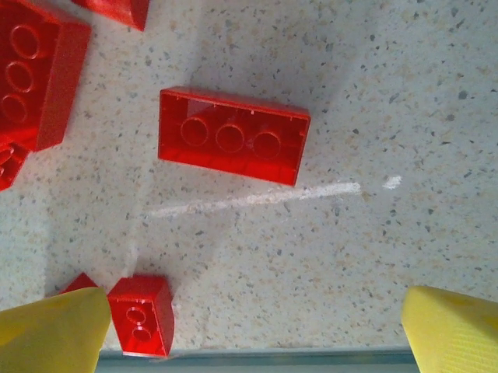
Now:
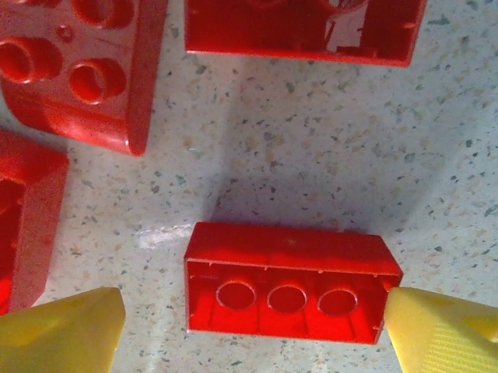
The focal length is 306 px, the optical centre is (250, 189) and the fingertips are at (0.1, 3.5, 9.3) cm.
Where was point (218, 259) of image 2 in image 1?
[183, 94]
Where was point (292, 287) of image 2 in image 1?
[234, 127]
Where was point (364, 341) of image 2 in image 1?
[286, 182]
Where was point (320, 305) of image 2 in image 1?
[252, 146]
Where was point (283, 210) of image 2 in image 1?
[237, 86]
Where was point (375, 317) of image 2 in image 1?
[293, 161]
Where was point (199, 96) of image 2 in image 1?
out of view
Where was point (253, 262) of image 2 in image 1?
[206, 98]
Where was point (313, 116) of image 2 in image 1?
[259, 9]
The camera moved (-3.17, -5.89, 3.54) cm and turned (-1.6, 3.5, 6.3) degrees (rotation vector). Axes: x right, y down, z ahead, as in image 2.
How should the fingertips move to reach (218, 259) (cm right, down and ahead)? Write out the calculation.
Match in image 1: (183, 94)
Lens distortion: small
Corrected for the turn = (183, 94) rotated by (1.6, -3.5, -6.3) degrees = (152, 92)
Shift in y = 92 − 259 = -167 px
Pixels from centre = 92 − 189 = -97 px
Depth = (focal length × move down − pixels from centre × move ahead) / shift = (306 × (-5.89) − (-97) × 3.54) / (-167) = (-1802.34 − (-343.38)) / (-167) = -1458.96 / (-167) = 8.7 cm
Right of the camera = (x − centre x) × depth / focal length = (218 − 250) × 8.7 / 306 = -0.9 cm
Down from the camera = (y − centre y) × depth / focal length = (259 − 189) × 8.7 / 306 = 2.0 cm
Offset = (right, down, depth) − fingertips = (-0.9, 2.0, 8.7) − (0.1, 3.5, 9.3) = (-1.0, -1.5, -0.6) cm
Would closing now pinch that exact spot? maybe
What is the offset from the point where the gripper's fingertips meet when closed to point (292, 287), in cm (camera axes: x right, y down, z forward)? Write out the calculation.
Match in image 1: (234, 127)
Lens distortion: small
Corrected for the turn = (234, 127) rotated by (1.6, -3.5, -6.3) degrees = (208, 121)
Shift in y = 121 − 287 = -166 px
Pixels from centre = 121 − 189 = -68 px
Depth = (focal length × move down − pixels from centre × move ahead) / shift = (306 × (-5.89) − (-68) × 3.54) / (-166) = (-1802.34 − (-240.72)) / (-166) = -1561.62 / (-166) = 9.4 cm
Right of the camera = (x − centre x) × depth / focal length = (292 − 250) × 9.4 / 306 = 1.3 cm
Down from the camera = (y − centre y) × depth / focal length = (287 − 189) × 9.4 / 306 = 3.0 cm
Offset = (right, down, depth) − fingertips = (1.3, 3.0, 9.4) − (0.1, 3.5, 9.3) = (1.2, -0.5, 0.1) cm
Would closing now pinch that exact spot? yes
